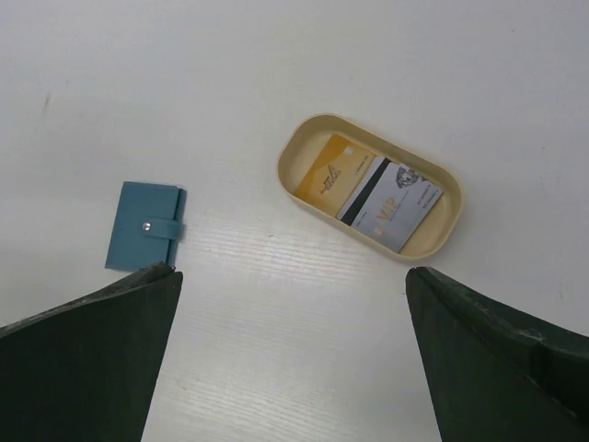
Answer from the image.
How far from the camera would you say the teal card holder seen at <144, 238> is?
45.7 cm, roughly.
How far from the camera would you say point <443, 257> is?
41.6 cm, roughly.
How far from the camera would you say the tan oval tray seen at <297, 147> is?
44.6 cm, roughly.
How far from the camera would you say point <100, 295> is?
10.2 cm, roughly.
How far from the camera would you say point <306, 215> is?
44.9 cm, roughly.
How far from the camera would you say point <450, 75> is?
45.3 cm, roughly.
